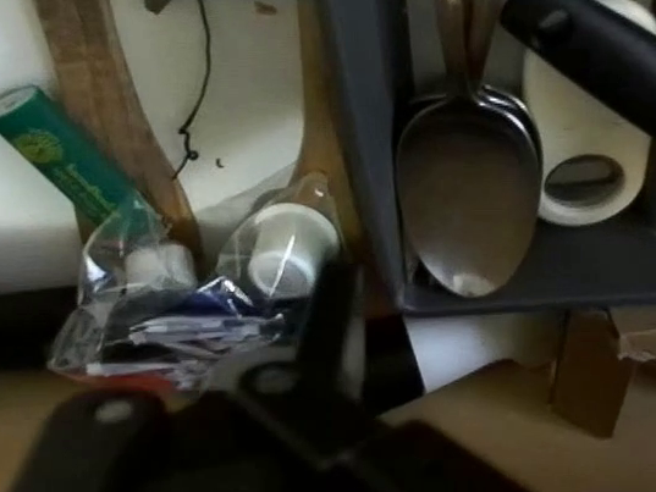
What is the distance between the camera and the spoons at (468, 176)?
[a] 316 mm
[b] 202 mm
a

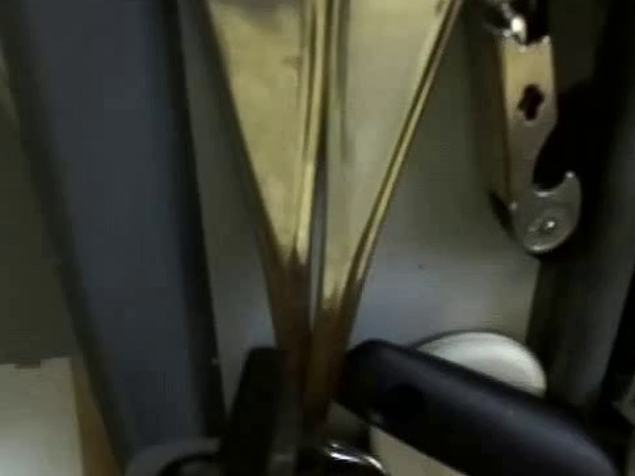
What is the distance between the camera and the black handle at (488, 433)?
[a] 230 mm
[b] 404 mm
a

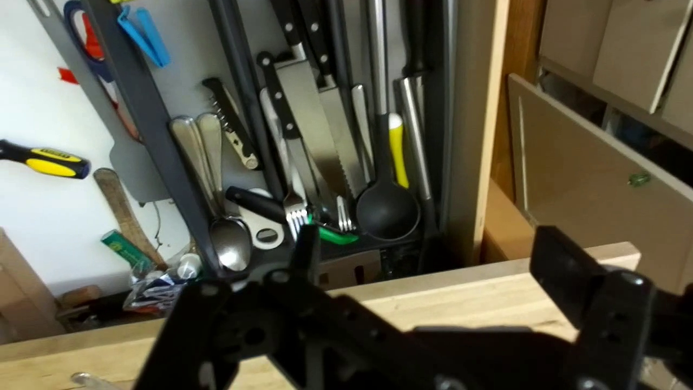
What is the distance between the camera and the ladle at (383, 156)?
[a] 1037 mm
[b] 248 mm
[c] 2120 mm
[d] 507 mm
d

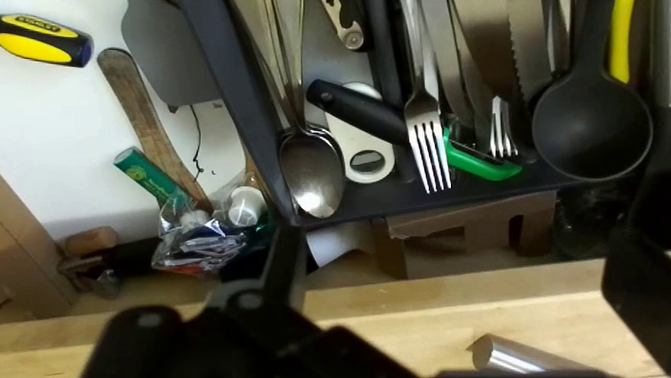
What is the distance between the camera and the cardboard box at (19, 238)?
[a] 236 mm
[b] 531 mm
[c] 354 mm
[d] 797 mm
b

